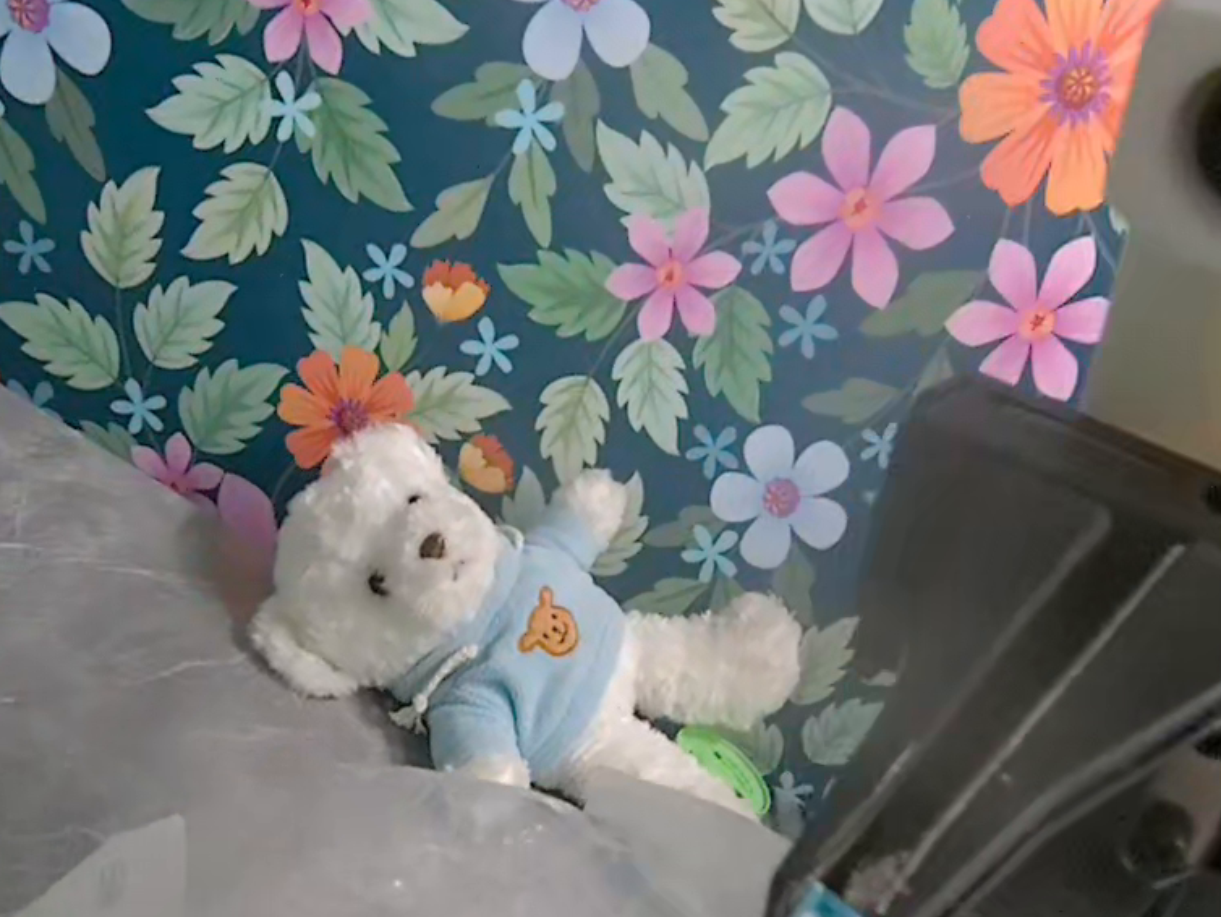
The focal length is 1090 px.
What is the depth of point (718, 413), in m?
0.680
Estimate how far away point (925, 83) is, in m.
0.597
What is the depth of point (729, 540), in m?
0.716
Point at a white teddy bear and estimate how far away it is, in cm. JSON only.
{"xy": [439, 606], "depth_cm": 55.6}
